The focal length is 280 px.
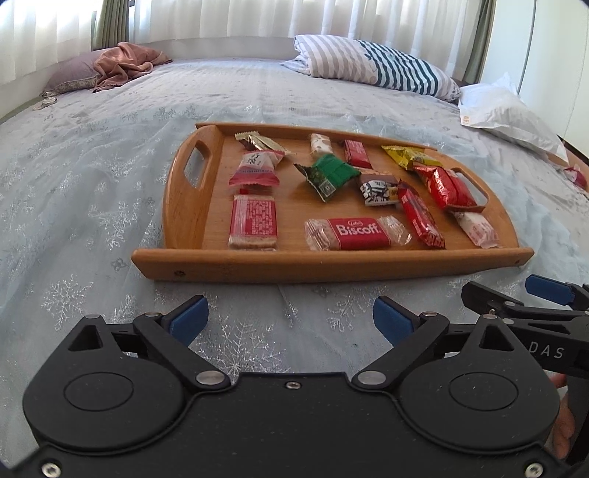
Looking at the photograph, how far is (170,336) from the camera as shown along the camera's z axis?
0.077 m

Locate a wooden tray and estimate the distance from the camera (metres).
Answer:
(331,263), 0.172 metres

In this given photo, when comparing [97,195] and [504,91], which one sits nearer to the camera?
[97,195]

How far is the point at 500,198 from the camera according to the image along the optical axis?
33.2 centimetres

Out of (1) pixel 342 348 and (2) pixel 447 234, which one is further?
(2) pixel 447 234

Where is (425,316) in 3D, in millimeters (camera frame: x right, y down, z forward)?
(51, 33, 95)

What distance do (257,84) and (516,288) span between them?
777 mm

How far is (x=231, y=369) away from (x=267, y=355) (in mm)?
21

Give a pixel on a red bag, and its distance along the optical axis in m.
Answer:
(447,187), 0.260 m

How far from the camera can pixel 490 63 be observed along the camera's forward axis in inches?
44.91

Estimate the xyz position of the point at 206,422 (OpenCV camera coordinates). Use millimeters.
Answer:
(-18, 39, 44)

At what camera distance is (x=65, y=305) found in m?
0.132

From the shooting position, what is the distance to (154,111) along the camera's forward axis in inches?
14.70

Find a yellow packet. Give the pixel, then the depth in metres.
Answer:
[408,156], 0.324 metres

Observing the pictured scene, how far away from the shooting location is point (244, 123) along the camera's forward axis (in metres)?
0.344

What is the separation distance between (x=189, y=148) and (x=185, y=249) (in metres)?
0.126

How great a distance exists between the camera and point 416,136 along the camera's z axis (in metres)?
0.441

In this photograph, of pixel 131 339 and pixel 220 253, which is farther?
pixel 220 253

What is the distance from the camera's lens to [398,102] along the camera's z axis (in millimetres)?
837

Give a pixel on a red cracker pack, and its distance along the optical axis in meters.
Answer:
[253, 220], 0.208 meters

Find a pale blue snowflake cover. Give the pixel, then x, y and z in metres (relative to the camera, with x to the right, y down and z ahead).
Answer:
[92, 221], at (-0.172, -0.009, 0.190)

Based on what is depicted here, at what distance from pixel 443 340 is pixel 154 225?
0.667 ft

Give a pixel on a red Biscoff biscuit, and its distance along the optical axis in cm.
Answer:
[358, 232], 21.1 cm
